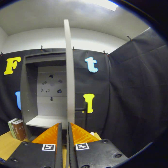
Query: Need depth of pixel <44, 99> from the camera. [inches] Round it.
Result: 29
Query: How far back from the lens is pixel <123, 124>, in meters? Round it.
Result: 0.87
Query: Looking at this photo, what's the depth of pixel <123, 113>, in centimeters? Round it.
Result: 93
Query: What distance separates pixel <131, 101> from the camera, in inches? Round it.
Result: 34
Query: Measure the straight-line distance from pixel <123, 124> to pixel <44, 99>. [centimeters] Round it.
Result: 109
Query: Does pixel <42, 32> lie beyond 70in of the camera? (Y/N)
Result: N
